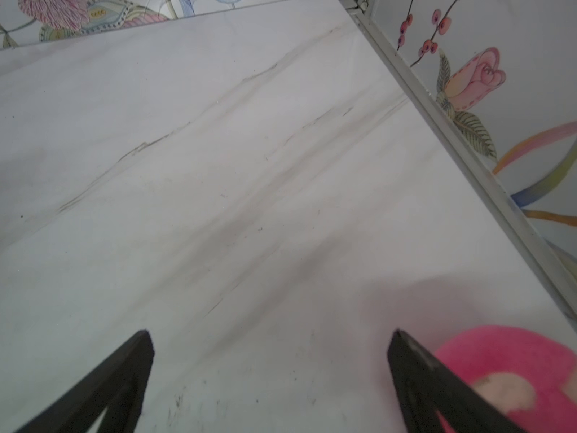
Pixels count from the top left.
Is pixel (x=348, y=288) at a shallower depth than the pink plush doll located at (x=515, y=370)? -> no
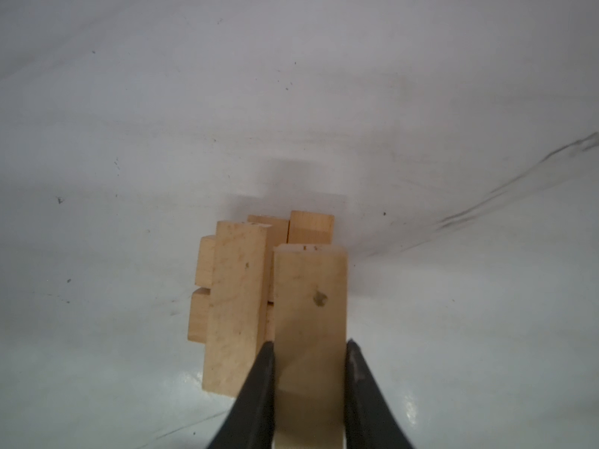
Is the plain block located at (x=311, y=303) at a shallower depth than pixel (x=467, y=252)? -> yes
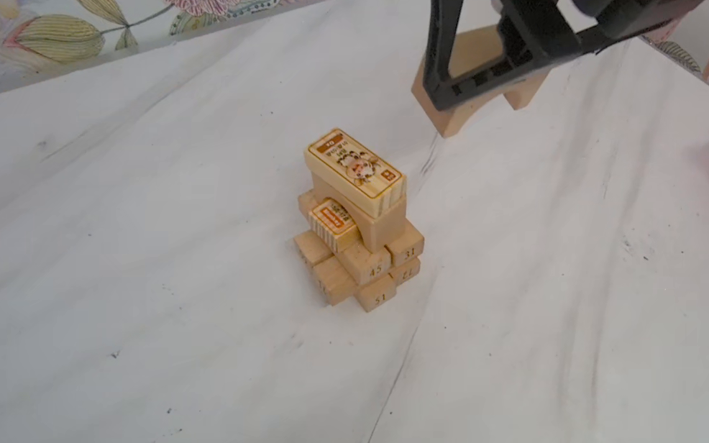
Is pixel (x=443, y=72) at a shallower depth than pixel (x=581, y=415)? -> yes
